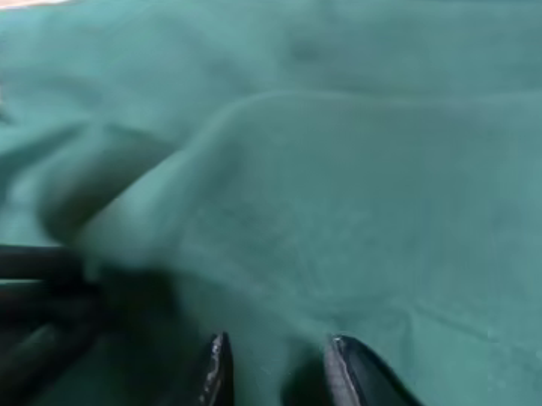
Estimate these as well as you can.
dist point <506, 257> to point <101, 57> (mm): 151
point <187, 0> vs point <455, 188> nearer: point <455, 188>
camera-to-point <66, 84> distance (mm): 190
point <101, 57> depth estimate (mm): 179
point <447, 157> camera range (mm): 114
